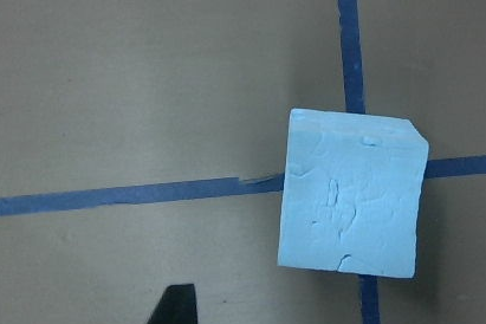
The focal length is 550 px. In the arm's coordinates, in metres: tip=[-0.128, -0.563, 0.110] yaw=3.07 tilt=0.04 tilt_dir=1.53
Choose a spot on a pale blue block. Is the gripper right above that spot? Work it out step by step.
Pale blue block: at (355, 166)
Where the gripper would land: (346, 204)
Offset right in the picture ~ 0.004 m
Offset up in the picture ~ 0.017 m
Picture right, in the arm's axes = (cos(yaw), sin(yaw)) = (cos(3.07), sin(3.07)) = (-0.997, 0.072)
Picture up, in the arm's axes = (-sin(yaw), cos(yaw)) = (-0.072, -0.997)
Move = offset right * picture right + offset up * picture up = 0.004 * (-0.997, 0.072) + 0.017 * (-0.072, -0.997) = (-0.005, -0.017) m
Goal = tip + move = (-0.128, -0.563) + (-0.005, -0.017) = (-0.133, -0.580) m
Distance to move = sqrt((-0.005)**2 + (-0.017)**2) = 0.018 m
Lined up (within 0.02 m)? 0.018 < 0.02, so yes
